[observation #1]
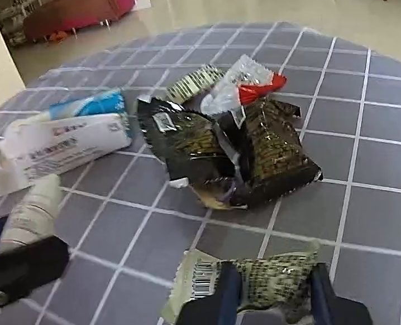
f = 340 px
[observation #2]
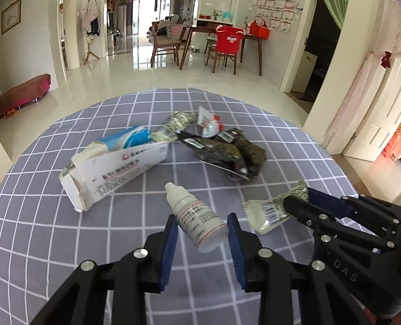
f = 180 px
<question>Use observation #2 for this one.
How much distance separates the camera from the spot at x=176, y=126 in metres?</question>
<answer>0.232 meters</answer>
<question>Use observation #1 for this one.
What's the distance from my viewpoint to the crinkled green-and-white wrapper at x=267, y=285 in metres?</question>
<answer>0.102 meters</answer>
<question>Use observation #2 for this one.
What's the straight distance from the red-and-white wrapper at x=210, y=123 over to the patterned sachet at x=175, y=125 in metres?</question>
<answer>0.047 meters</answer>
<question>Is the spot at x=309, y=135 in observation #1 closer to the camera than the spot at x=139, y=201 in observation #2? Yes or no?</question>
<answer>No</answer>
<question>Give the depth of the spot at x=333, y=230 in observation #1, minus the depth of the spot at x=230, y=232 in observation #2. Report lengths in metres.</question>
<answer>0.050 meters</answer>
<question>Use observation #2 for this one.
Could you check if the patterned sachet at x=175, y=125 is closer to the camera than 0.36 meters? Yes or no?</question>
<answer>Yes</answer>
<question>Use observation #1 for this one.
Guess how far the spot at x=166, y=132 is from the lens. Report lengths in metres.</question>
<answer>0.174 meters</answer>
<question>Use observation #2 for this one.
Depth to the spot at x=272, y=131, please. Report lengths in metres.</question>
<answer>0.263 meters</answer>
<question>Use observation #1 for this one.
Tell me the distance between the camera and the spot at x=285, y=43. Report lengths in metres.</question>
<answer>0.290 meters</answer>
